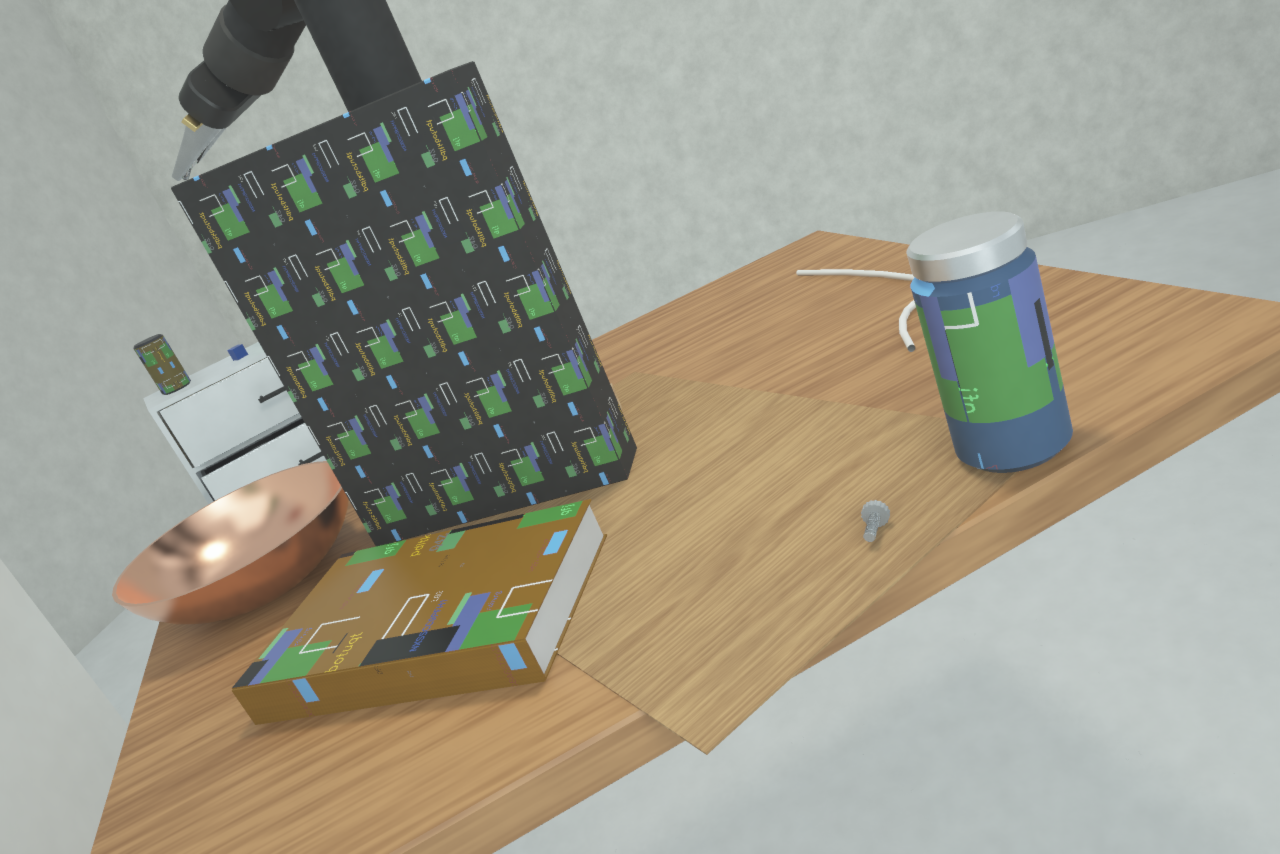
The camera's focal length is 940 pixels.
Please estimate how far the book seen at [429, 618] lies from the bolt seen at [874, 518]. Answer in a sentence.
distance from the book seen at [429, 618] to the bolt seen at [874, 518] is roughly 24.8 cm
Determine whether the bowl seen at [236, 544] or the bolt seen at [874, 518] is closer to the camera. Answer in a sentence.
When the bowl seen at [236, 544] and the bolt seen at [874, 518] are compared by distance to the camera, the closer is the bolt.
closest to cam between the box seen at [416, 310] and the spot at pixel [84, 750]? Answer in a sentence.
When the box seen at [416, 310] and the spot at pixel [84, 750] are compared by distance to the camera, the closer is the box seen at [416, 310].
Straight-line distance, the bowl seen at [236, 544] to the box seen at [416, 310]? Answer in a sentence.
The bowl seen at [236, 544] and the box seen at [416, 310] sit about 30.2 cm from each other.
